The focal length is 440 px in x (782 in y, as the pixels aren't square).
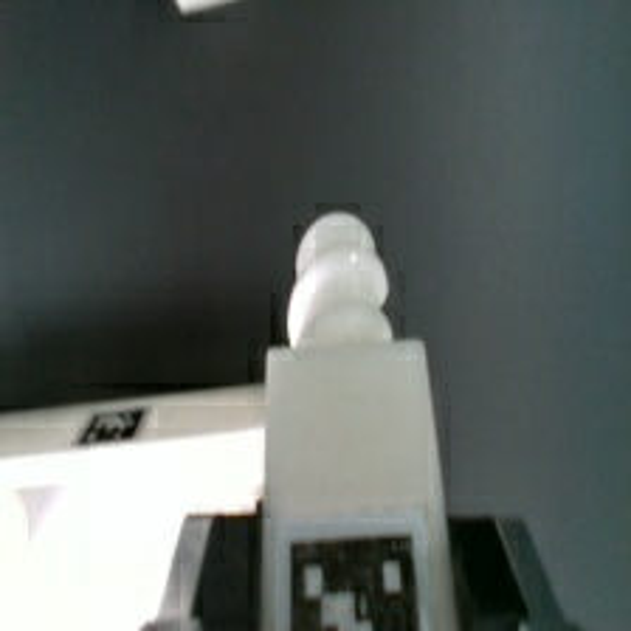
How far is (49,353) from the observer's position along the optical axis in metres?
0.18

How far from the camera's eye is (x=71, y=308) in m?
0.18

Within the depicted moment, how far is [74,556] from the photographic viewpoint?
0.613 ft

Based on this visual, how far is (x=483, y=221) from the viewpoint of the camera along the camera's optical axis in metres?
0.20

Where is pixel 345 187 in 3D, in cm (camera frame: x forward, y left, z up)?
(19.0, -1.1, 3.0)

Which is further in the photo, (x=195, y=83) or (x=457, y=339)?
(x=457, y=339)

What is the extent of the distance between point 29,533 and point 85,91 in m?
0.10

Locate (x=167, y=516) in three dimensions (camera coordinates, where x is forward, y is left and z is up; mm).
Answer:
(190, 65, -50)

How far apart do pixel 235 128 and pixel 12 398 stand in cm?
11.0

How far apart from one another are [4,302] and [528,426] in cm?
22.9

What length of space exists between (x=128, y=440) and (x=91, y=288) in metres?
0.04

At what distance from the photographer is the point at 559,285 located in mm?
205

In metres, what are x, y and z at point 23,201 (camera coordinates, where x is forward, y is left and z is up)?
(0.177, 0.117, 0.024)

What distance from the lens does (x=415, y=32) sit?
187mm

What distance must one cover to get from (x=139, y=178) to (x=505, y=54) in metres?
0.16

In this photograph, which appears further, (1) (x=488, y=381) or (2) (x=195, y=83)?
(1) (x=488, y=381)

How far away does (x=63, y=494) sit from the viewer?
183mm

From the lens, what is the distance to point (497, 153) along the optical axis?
19.6 centimetres

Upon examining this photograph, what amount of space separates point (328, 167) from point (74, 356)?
0.372ft

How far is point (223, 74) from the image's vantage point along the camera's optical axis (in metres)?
0.18
